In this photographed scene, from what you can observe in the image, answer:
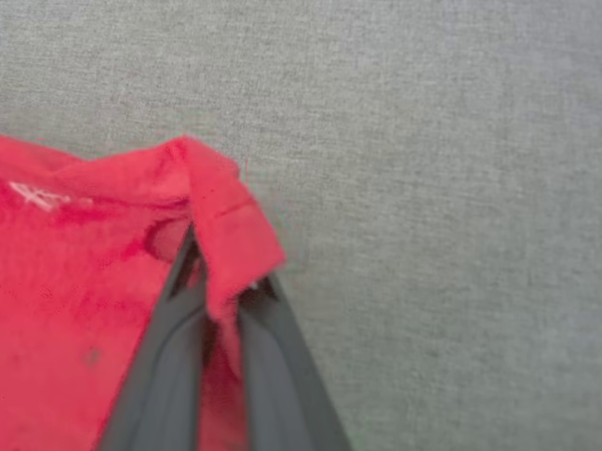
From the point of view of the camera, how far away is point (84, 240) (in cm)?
16.6

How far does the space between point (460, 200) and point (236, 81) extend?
0.10 metres

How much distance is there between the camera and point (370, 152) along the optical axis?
18.6 centimetres

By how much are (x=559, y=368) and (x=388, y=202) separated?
77 mm

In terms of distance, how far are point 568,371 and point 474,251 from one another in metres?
0.05

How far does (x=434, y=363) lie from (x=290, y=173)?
0.275 feet

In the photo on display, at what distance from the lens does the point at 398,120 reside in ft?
0.62

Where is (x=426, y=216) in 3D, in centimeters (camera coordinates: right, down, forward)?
(4.5, -0.4, 17.9)

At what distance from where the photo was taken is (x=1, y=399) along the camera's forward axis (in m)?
0.15

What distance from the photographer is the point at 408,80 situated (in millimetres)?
197

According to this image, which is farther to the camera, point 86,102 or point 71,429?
point 86,102

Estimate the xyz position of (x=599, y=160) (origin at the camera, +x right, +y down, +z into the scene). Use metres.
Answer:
(0.109, -0.025, 0.188)

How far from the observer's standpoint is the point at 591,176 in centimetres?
18.6

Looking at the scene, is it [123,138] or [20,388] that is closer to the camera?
[20,388]

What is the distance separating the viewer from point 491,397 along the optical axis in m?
0.16

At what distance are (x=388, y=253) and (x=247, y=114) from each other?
7.9cm

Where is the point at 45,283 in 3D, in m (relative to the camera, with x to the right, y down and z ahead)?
(-0.099, 0.023, 0.164)

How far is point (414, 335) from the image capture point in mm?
167

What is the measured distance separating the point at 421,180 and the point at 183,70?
0.11 meters

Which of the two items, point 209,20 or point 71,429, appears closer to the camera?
point 71,429

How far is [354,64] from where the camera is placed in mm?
199
